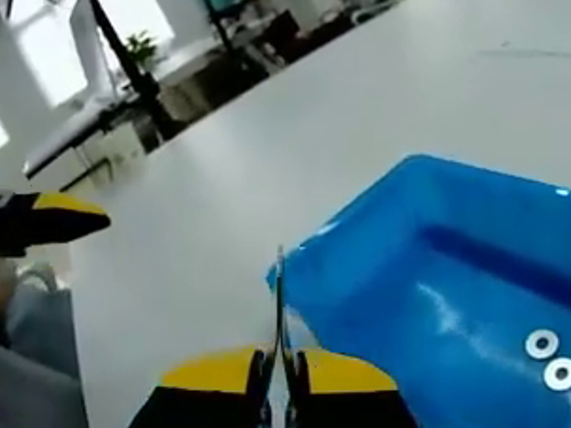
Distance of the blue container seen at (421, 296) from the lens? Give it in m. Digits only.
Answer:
0.213
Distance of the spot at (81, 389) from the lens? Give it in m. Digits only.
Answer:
0.267
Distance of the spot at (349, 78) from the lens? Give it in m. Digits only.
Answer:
0.576
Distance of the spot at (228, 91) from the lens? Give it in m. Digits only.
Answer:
2.654
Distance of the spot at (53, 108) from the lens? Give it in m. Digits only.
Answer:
3.541
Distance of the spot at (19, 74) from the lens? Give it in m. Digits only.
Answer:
3.271
